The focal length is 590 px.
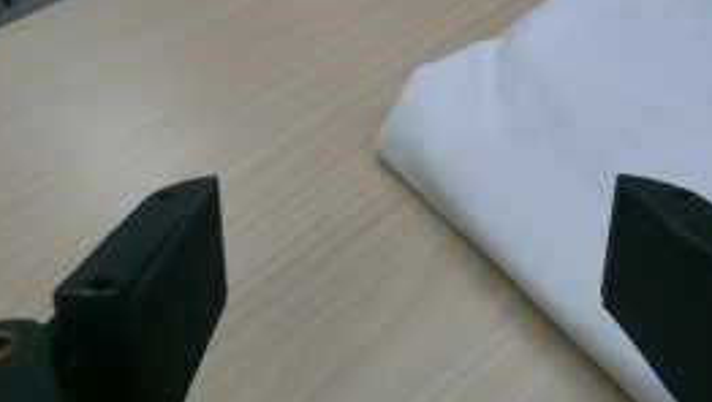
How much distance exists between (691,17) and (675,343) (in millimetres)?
207

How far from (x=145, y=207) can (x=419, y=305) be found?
0.451ft

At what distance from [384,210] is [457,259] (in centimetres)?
3.8

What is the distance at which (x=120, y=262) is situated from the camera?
0.241 feet

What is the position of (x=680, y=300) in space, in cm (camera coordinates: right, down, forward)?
(4.4, 1.4, 8.0)

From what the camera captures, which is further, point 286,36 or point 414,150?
point 286,36

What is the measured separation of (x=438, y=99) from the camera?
235 millimetres

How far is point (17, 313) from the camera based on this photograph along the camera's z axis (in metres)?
0.24

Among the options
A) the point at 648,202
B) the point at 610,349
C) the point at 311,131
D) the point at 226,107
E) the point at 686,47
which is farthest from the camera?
the point at 226,107

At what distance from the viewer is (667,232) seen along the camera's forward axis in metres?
0.08

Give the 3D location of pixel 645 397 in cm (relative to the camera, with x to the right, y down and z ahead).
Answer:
(8.1, 5.5, 16.5)

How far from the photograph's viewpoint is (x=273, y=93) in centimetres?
30.0

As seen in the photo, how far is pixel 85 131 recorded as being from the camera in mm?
304

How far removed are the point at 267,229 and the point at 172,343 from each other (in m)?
0.17

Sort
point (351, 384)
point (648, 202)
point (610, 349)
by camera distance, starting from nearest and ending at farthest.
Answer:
1. point (648, 202)
2. point (610, 349)
3. point (351, 384)

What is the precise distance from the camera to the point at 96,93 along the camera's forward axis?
0.32m

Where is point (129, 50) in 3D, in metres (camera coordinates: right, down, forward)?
(-0.135, -0.090, 0.348)

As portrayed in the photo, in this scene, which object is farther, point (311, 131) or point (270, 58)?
point (270, 58)

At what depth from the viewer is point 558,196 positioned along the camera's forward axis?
0.20m

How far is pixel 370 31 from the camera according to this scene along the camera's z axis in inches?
12.67

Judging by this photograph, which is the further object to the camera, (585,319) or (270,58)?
(270,58)

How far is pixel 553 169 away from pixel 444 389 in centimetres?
8.5

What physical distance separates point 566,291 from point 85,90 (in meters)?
0.28
